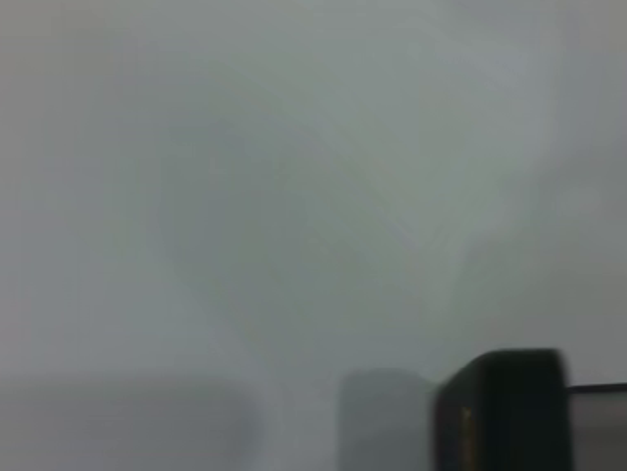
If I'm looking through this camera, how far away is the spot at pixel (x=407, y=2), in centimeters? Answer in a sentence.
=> The camera is separated from the spot at pixel (x=407, y=2) by 31.9 centimeters.
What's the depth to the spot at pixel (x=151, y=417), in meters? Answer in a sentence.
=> The spot at pixel (x=151, y=417) lies at roughly 0.285 meters from the camera.
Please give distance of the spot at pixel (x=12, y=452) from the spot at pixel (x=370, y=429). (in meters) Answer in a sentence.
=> Taking depth into account, the spot at pixel (x=12, y=452) and the spot at pixel (x=370, y=429) are 0.101 meters apart.
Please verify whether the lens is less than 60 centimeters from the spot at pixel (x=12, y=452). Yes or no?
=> Yes
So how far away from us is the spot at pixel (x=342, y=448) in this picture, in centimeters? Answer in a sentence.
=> Looking through the camera, the spot at pixel (x=342, y=448) is about 28.4 centimeters away.
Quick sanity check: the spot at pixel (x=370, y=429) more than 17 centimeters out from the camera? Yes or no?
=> Yes
